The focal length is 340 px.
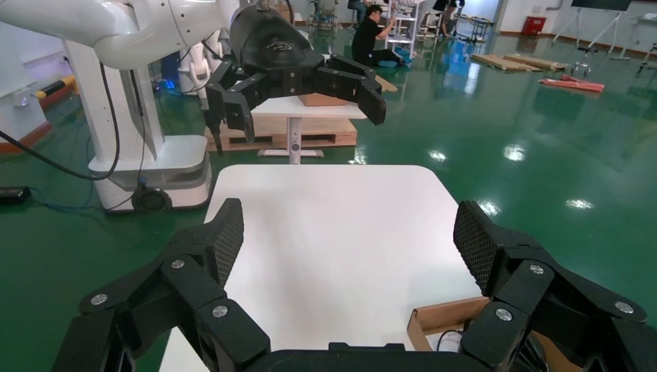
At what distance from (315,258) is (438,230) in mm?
280

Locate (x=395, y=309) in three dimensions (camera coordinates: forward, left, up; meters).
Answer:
(0.568, -0.109, -0.202)

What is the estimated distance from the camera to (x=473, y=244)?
138 millimetres

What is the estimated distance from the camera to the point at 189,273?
97mm

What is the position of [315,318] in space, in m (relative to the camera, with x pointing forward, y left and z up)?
(0.553, 0.025, -0.210)

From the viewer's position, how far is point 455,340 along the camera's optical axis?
0.52m

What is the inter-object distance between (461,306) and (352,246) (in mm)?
243

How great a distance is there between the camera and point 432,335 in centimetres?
52.5

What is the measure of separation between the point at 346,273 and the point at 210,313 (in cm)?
56.7

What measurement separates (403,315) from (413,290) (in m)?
0.06

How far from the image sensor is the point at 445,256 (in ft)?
2.21

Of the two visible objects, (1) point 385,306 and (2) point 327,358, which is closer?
(2) point 327,358

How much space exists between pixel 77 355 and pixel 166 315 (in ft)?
0.09

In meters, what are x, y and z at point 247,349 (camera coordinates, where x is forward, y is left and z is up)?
(0.074, 0.018, -0.035)

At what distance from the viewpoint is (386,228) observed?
73.9cm

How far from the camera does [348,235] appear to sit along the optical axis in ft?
2.36

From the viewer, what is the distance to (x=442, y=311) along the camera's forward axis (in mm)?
510

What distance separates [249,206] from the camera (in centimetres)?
78.8

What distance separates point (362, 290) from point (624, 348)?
1.769ft
